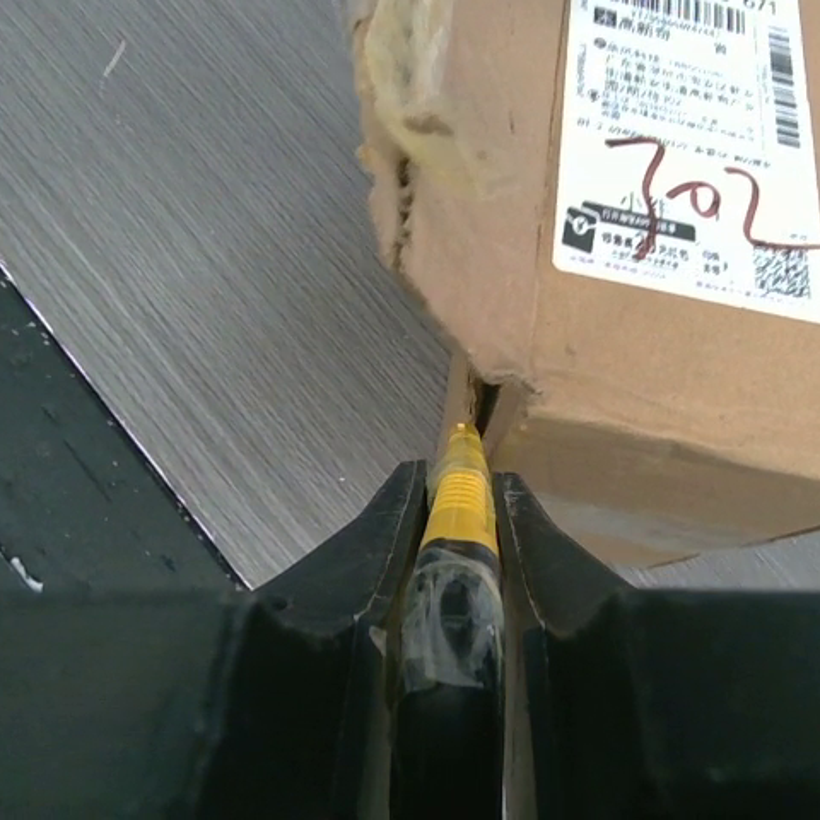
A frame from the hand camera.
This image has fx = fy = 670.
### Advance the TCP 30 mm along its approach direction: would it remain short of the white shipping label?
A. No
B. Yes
B

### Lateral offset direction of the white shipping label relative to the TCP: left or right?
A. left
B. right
B

